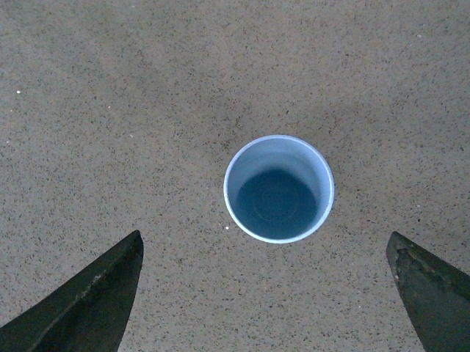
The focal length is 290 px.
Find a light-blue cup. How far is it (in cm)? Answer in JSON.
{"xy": [277, 182], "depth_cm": 30.9}
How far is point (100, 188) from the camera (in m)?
0.331
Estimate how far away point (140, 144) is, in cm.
33.8
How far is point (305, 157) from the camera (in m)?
0.230
